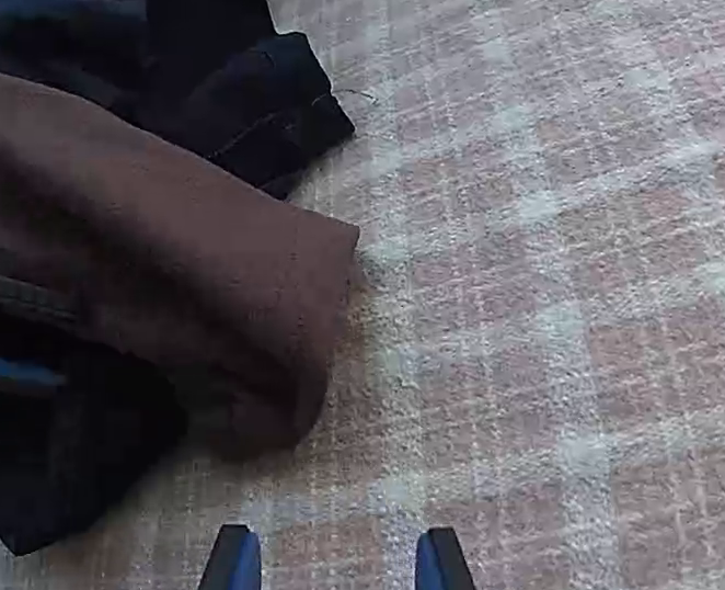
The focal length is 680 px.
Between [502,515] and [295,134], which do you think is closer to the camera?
[502,515]

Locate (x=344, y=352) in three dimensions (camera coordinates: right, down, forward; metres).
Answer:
(-0.006, 0.018, 0.209)

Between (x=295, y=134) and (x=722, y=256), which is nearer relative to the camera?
(x=722, y=256)

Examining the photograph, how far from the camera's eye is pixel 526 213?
201mm

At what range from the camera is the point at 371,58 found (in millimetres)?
276

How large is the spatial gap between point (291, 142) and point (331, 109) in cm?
2.0

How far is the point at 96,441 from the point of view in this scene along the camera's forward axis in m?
0.210

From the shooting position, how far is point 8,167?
18.4 centimetres

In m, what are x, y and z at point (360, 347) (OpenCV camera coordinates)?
(0.000, 0.016, 0.207)

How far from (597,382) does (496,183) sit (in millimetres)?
76

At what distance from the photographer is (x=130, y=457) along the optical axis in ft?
0.710

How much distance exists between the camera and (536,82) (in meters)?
0.224

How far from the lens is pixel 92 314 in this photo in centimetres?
19.5

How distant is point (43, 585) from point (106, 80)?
0.647 ft

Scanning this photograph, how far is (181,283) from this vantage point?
18.7 cm

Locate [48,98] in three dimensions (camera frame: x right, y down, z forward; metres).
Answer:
(-0.101, -0.066, 0.197)

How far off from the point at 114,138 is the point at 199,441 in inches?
4.10

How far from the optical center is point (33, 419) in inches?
8.63

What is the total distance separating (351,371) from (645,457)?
92mm

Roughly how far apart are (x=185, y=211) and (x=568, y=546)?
138 millimetres
